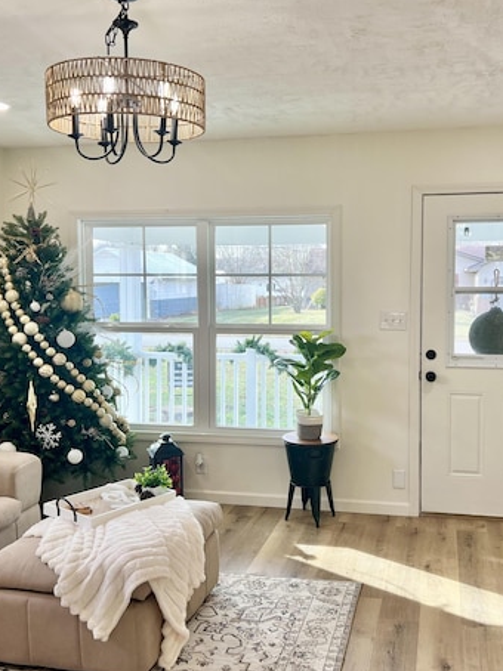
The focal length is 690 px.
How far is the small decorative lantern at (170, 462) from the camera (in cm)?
436.3
